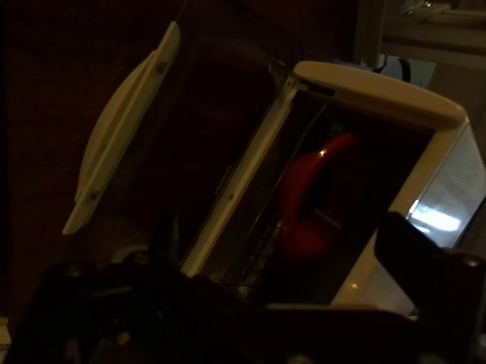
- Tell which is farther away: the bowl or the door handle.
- the bowl
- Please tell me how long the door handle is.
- 202mm
